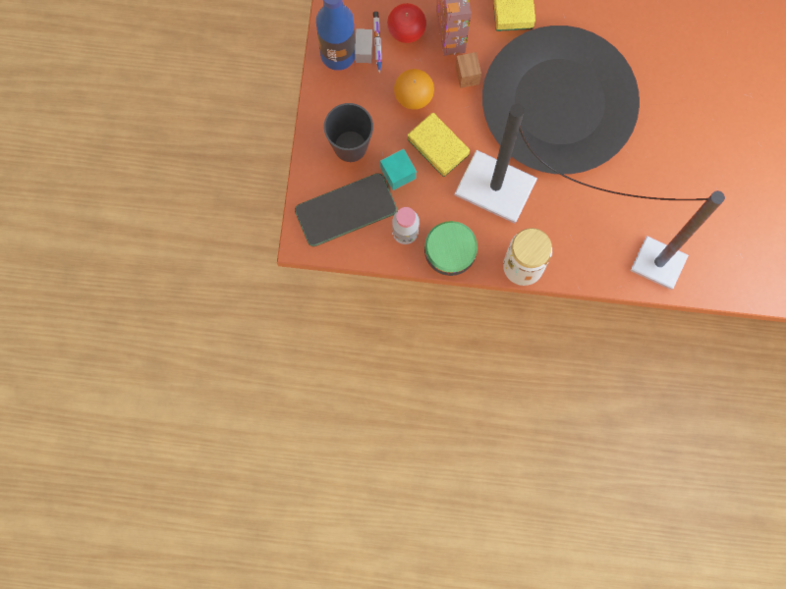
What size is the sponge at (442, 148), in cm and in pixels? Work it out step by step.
True span ≈ 9.2 cm
Edges: (419, 124), (457, 164)
Apparent span = sqrt((457 - 419)^2 + (164 - 124)^2) = 55 px
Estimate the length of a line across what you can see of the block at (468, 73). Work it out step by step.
True span ≈ 5.2 cm
Edges: (464, 54), (471, 84)
Apparent span = sqrt((471 - 464)^2 + (84 - 54)^2) = 31 px
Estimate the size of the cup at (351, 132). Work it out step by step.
True span ≈ 8.9 cm
Edges: (338, 105), (363, 155)
Apparent span = sqrt((363 - 338)^2 + (155 - 105)^2) = 56 px
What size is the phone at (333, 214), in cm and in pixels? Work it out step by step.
True span ≈ 15.6 cm
Edges: (301, 227), (389, 192)
Apparent span = sqrt((389 - 301)^2 + (227 - 192)^2) = 95 px
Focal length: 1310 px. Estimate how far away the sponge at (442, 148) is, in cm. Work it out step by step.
Depth = focal length * true span / apparent span = 1310 * 9.2 / 55 = 219.1 cm
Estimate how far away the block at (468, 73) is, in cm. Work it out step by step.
Depth = focal length * true span / apparent span = 1310 * 5.2 / 31 = 219.7 cm
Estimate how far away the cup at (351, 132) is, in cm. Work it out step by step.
Depth = focal length * true span / apparent span = 1310 * 8.9 / 56 = 208.2 cm
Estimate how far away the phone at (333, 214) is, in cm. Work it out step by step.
Depth = focal length * true span / apparent span = 1310 * 15.6 / 95 = 215.1 cm
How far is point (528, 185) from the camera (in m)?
2.145
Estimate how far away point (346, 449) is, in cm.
270.1
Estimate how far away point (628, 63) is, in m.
2.188
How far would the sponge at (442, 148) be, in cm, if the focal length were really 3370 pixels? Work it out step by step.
Depth = focal length * true span / apparent span = 3370 * 9.2 / 55 = 563.7 cm
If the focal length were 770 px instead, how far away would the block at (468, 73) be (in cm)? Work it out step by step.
Depth = focal length * true span / apparent span = 770 * 5.2 / 31 = 129.2 cm
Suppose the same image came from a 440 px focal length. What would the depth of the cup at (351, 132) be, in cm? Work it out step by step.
Depth = focal length * true span / apparent span = 440 * 8.9 / 56 = 69.9 cm
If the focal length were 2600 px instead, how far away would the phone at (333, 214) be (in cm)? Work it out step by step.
Depth = focal length * true span / apparent span = 2600 * 15.6 / 95 = 426.9 cm
